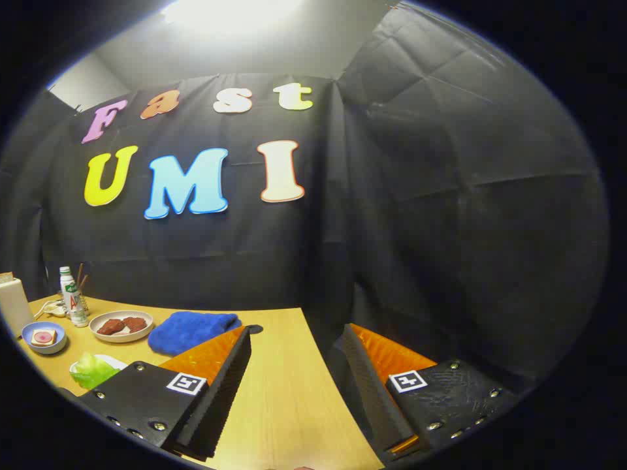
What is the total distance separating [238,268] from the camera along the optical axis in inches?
27.10

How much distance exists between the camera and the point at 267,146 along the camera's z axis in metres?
0.751

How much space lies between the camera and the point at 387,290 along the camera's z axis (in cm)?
61.3

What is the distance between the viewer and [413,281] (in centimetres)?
53.7

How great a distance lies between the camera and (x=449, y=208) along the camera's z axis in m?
0.427

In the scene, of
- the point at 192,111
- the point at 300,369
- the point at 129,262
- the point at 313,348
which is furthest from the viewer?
the point at 192,111

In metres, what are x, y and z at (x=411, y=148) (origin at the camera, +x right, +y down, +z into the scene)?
(0.286, -0.286, 0.511)

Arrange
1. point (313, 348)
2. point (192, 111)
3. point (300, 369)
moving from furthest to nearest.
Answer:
1. point (192, 111)
2. point (313, 348)
3. point (300, 369)

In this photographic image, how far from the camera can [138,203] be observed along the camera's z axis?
582 millimetres

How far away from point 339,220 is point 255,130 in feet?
1.790

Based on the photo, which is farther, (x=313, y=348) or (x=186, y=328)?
(x=313, y=348)

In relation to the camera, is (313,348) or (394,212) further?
(394,212)

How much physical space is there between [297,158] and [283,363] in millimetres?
779

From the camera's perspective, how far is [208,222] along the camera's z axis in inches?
26.28

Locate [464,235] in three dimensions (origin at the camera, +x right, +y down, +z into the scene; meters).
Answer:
(0.349, -0.001, 0.393)

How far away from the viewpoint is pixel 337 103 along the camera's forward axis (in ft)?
2.637

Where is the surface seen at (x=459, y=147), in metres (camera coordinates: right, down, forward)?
(0.355, -0.240, 0.367)

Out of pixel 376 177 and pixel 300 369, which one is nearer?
pixel 300 369

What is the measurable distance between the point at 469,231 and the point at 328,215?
521 millimetres

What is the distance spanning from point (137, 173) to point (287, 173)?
631mm

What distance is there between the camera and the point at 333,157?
80.3 centimetres

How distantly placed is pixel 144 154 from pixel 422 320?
1216 millimetres

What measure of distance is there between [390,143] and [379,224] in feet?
1.013
